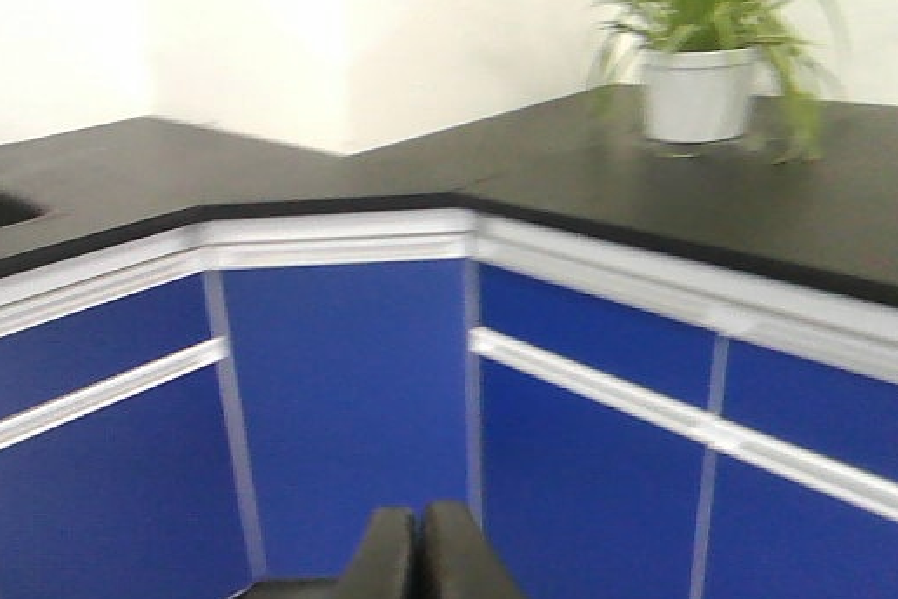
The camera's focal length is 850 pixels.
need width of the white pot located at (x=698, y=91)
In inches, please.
5.9
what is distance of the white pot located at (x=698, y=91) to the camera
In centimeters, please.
126.5
